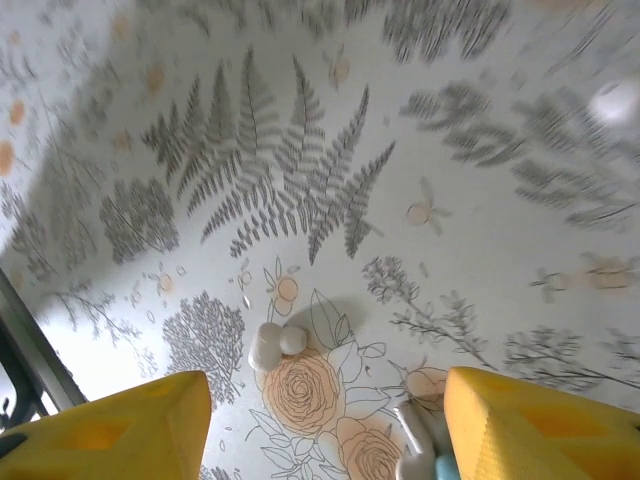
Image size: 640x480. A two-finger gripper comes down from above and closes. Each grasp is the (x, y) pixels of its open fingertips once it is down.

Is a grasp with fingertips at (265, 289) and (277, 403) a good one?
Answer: Yes

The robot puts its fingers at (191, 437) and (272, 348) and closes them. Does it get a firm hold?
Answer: No

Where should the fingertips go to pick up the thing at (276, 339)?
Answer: [[270, 297], [295, 390]]

